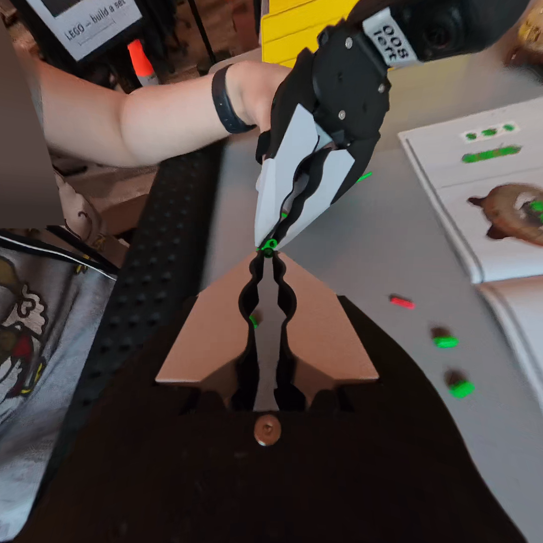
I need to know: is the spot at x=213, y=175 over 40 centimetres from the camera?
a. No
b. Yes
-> a
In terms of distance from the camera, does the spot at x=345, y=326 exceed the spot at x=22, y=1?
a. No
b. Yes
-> a
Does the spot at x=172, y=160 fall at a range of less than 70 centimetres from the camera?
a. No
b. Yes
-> b
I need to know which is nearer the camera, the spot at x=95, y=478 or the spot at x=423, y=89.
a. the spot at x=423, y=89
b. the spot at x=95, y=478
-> b
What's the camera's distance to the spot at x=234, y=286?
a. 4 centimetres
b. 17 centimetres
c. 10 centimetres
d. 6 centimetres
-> c
